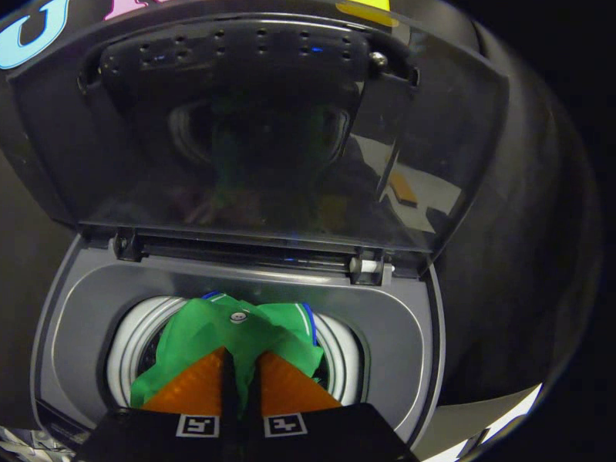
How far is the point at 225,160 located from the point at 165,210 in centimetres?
8.0

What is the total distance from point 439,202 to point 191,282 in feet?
0.80

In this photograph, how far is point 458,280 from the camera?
242mm

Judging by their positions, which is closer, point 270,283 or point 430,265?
point 270,283

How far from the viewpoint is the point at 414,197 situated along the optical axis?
0.19 m

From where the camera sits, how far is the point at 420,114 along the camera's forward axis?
143 millimetres

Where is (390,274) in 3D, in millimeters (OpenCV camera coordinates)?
(84, 47, 240)

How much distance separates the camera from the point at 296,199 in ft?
0.62

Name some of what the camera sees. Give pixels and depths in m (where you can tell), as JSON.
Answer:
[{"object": "washing machine", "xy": [82, 314], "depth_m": 0.163}, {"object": "green garment", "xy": [221, 329]}, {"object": "lid", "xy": [252, 136], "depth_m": 0.151}]

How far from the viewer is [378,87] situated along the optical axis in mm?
130

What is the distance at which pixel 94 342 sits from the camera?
6.58 inches

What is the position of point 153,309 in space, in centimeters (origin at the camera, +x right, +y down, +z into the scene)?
(-16.6, 10.0, 22.7)

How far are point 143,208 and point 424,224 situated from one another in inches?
9.86

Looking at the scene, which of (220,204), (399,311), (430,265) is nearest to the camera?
(220,204)

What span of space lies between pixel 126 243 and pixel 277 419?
0.23 metres

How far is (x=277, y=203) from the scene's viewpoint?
0.19 metres

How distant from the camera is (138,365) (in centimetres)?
18.4

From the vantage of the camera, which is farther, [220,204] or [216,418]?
[220,204]
